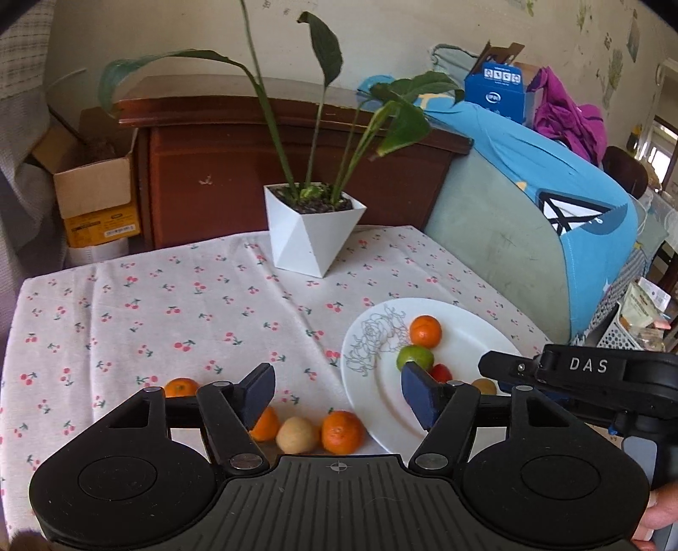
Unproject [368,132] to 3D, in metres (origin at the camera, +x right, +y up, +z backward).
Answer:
(0.028, 0.159, -0.283)

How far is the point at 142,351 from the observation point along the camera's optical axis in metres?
0.22

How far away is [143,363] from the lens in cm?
21.1

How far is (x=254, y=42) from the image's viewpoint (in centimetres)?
50.4

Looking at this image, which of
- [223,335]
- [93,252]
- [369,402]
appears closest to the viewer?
[369,402]

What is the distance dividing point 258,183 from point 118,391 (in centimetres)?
26.3

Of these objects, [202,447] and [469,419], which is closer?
[469,419]

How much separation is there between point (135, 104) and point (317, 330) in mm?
275

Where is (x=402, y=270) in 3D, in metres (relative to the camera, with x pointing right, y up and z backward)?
(0.080, 0.029, -0.406)

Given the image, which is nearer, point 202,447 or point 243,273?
point 202,447

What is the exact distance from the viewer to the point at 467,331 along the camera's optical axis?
319 mm

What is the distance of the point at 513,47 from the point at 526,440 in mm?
806

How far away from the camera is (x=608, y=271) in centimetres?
30.5

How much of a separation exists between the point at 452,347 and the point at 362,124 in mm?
268

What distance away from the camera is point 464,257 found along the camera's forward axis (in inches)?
19.77

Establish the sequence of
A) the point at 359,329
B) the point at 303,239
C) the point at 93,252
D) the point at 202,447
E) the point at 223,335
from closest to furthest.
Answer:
the point at 202,447, the point at 223,335, the point at 359,329, the point at 303,239, the point at 93,252

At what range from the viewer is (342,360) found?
0.815ft

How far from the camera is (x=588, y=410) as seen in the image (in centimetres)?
15.3

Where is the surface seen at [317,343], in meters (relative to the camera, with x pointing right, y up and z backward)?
(-0.020, -0.043, -0.273)

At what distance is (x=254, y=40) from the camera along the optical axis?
50.0 centimetres

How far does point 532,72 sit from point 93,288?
2.549ft

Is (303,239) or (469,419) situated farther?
(303,239)

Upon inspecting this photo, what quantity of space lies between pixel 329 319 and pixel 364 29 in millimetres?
722
